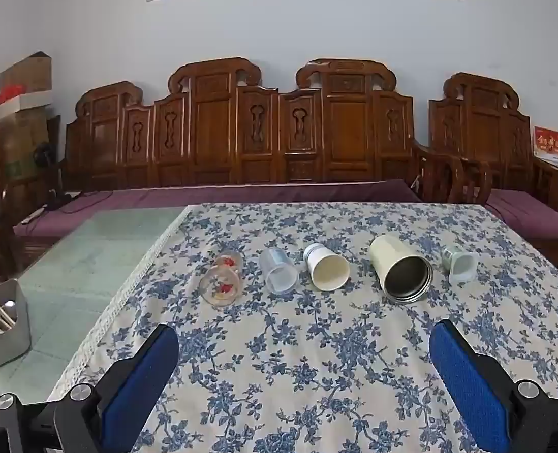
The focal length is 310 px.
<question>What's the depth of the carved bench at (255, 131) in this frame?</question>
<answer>158.2 centimeters</answer>
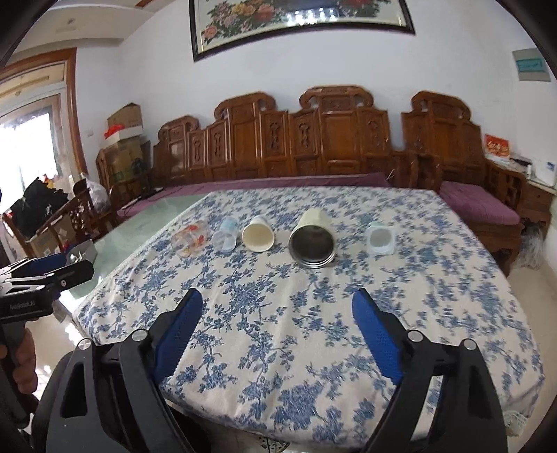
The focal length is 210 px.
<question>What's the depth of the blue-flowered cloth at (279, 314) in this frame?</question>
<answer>32.6 centimeters</answer>
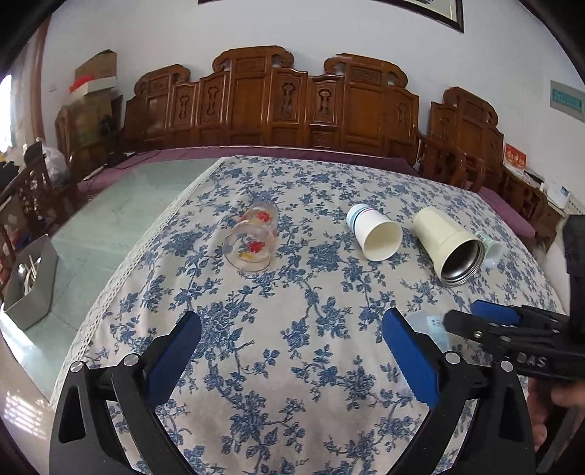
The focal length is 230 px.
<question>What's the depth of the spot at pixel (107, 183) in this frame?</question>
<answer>84.5 centimeters</answer>
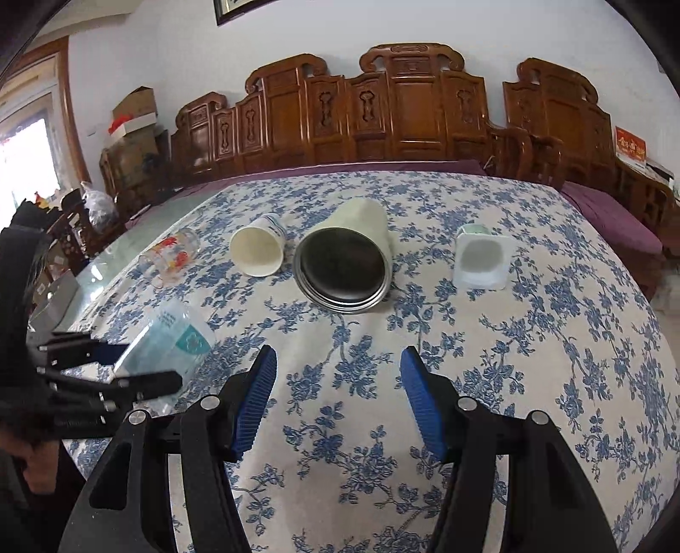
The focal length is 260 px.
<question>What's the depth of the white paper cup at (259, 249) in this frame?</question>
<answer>32.3 centimeters</answer>
